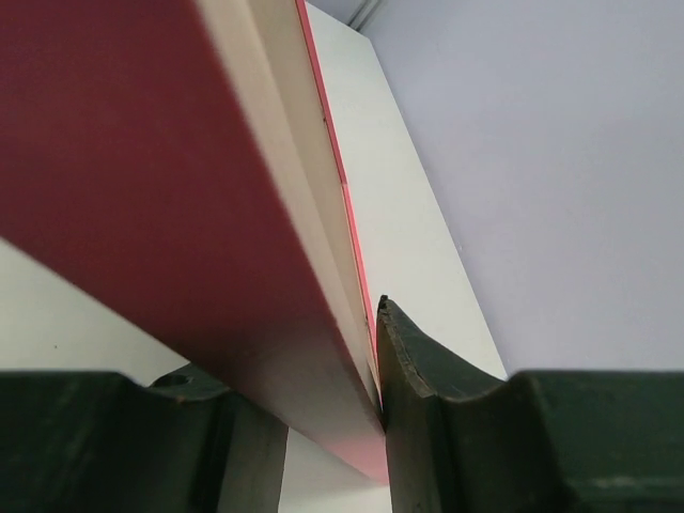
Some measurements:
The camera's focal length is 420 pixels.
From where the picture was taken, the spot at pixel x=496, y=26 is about 0.626 m away.
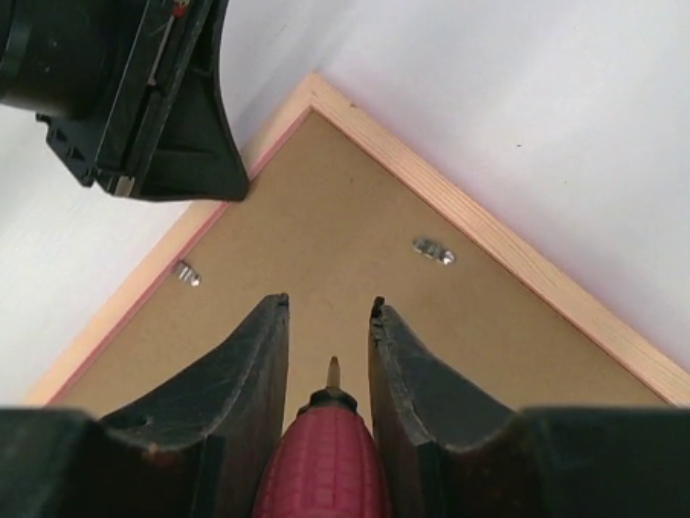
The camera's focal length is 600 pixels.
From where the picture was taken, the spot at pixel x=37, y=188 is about 0.374 m away.
